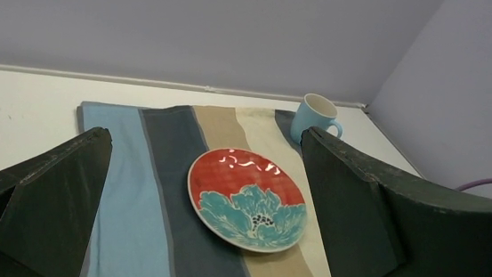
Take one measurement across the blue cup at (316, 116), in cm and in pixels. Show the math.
True size: about 9.5 cm
Edges: (293, 120), (336, 113)
Size in pixels = sqrt((336 - 293)^2 + (120 - 113)^2) = 44 px
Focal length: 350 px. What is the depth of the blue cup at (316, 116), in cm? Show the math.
Depth = focal length * true size / size in pixels = 350 * 9.5 / 44 = 75.6 cm
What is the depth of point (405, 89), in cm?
99.9
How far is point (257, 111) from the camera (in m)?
0.833
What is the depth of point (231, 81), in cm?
89.7
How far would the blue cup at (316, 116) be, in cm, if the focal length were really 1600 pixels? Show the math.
Depth = focal length * true size / size in pixels = 1600 * 9.5 / 44 = 345.5 cm
